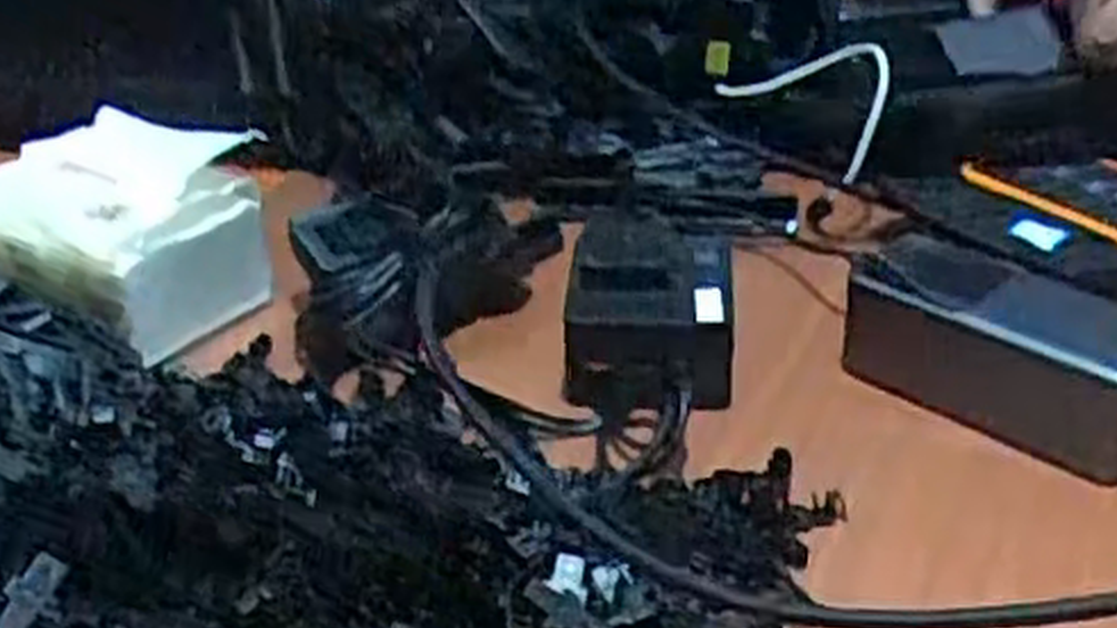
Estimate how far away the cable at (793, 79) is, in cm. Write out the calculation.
Opposite edges: (716, 83), (855, 182)
Actual size ≈ 9.1 cm
Apparent size = √((855 - 716)² + (182 - 83)²) = 171 px
Focal length ≈ 1350 px
Distance = focal length × actual size / apparent size = 1350 × 9.1 / 171 = 71.8 cm
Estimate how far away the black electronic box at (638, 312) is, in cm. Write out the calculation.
Opposite edges: (645, 218), (645, 408)
Actual size ≈ 8.3 cm
Apparent size = 408 - 218 = 190 px
Distance = focal length × actual size / apparent size = 1350 × 8.3 / 190 = 59.0 cm
